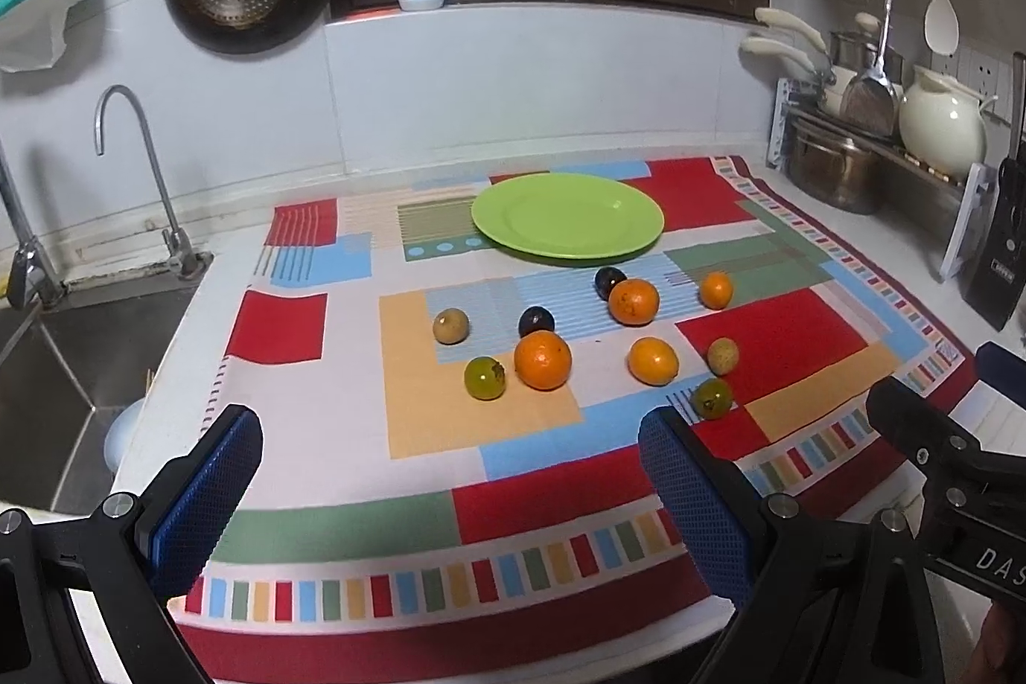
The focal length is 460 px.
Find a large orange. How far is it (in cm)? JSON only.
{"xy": [540, 356], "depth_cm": 28.7}
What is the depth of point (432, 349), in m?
0.348
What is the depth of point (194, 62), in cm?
46.5
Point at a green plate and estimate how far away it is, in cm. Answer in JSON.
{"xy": [549, 215], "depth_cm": 51.5}
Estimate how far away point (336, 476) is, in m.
0.253
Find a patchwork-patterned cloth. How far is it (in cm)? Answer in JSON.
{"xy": [412, 531], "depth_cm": 22.0}
